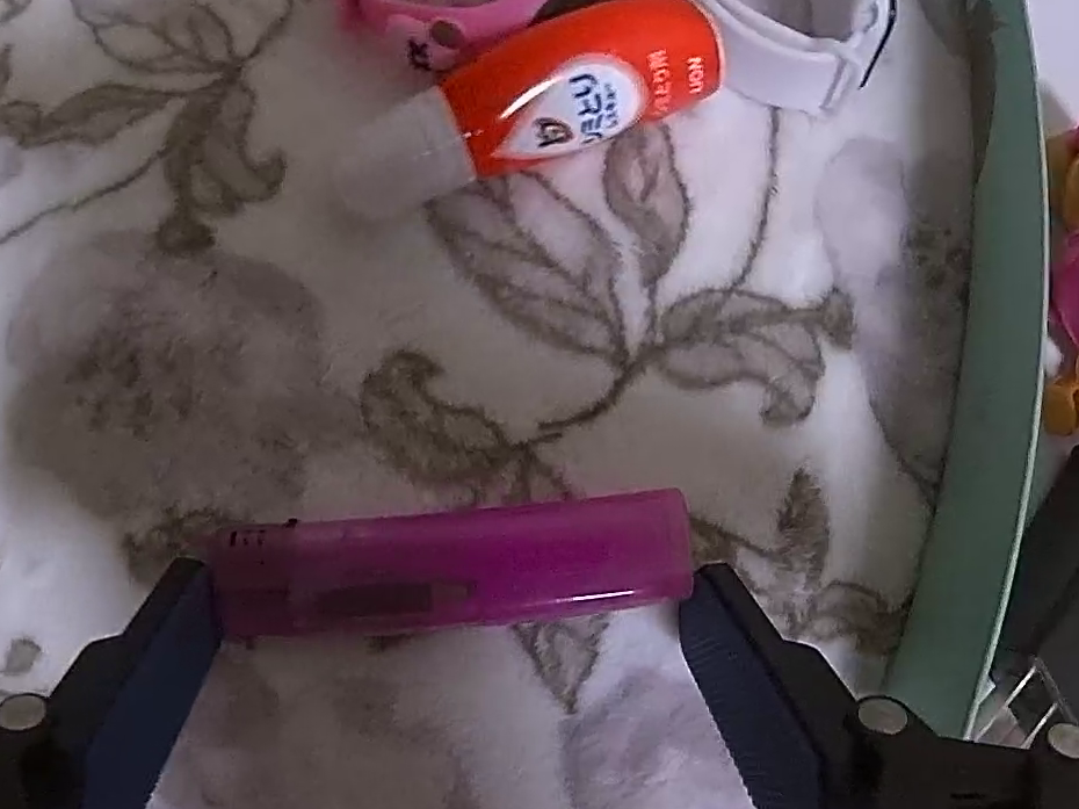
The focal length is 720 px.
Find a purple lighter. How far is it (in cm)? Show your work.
Location: (383, 575)
Opposite edges: (442, 513), (452, 624)
Size in the image = √((452 − 442)² + (624 − 513)²) = 111 px
Real size ≈ 1.8 cm
Depth = focal length × real size / size in the image = 720 × 1.8 / 111 = 11.7 cm
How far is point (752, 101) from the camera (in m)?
0.136
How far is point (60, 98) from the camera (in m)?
0.146
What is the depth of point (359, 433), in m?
0.127
